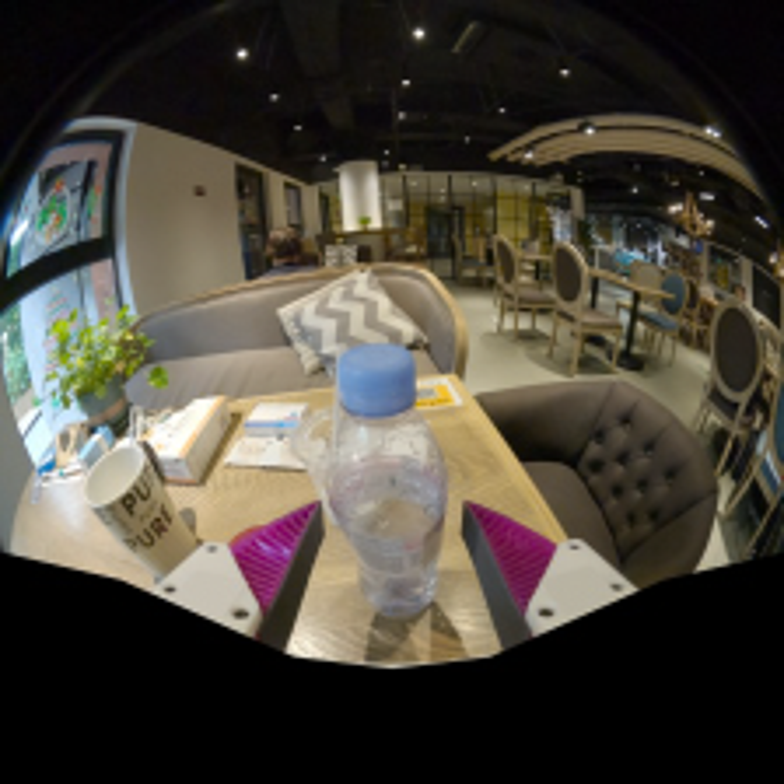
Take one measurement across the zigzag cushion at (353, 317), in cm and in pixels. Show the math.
Real size ≈ 41.5 cm
Endpoints: (296, 333), (394, 307)
Size in pixels = sqrt((394 - 296)^2 + (333 - 307)^2) = 101 px
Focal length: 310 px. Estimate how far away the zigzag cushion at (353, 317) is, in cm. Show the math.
Distance from the camera = focal length * real size / size in pixels = 310 * 41.5 / 101 = 127.4 cm
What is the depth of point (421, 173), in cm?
495.6
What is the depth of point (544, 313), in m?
3.657
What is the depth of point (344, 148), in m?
3.813
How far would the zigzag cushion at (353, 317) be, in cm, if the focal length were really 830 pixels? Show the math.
Distance from the camera = focal length * real size / size in pixels = 830 * 41.5 / 101 = 341.0 cm
